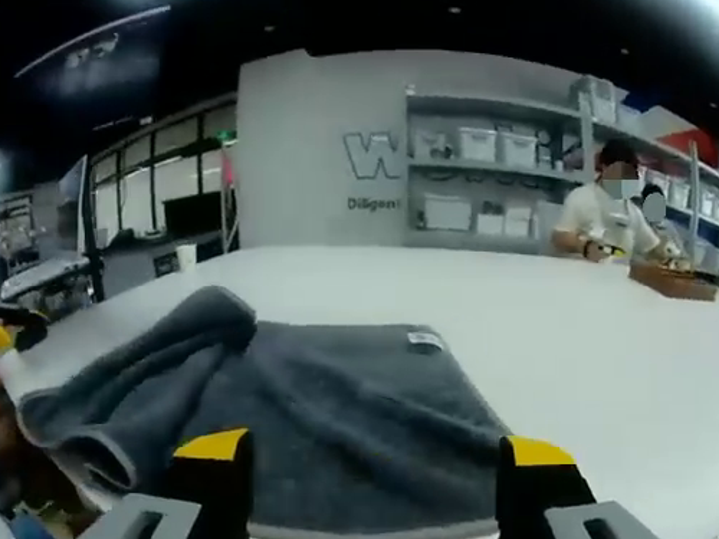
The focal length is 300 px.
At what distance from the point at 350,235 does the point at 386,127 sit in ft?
3.655

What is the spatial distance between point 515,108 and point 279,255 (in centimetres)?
224.3

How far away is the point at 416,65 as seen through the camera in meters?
2.499

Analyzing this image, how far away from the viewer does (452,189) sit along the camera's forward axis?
2.677 metres

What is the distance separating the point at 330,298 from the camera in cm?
59.7

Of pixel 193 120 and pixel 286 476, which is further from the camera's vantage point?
pixel 193 120

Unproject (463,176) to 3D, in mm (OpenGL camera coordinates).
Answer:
(959, 885, -2631)

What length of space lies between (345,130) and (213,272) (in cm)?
232.4

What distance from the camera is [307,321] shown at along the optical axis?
0.478 m

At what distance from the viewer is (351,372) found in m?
0.315

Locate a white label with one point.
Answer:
(424, 341)

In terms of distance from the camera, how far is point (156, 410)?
0.223 metres

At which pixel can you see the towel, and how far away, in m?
(321, 401), 0.266 m

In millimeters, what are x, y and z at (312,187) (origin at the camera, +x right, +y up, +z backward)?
(-452, 803, -2876)

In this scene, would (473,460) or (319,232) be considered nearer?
(473,460)

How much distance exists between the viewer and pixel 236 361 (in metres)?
0.336

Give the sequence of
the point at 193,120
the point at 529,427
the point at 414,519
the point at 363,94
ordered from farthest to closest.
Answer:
the point at 193,120
the point at 363,94
the point at 529,427
the point at 414,519

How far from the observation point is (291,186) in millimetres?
2884

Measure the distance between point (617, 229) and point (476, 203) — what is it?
1.680 metres
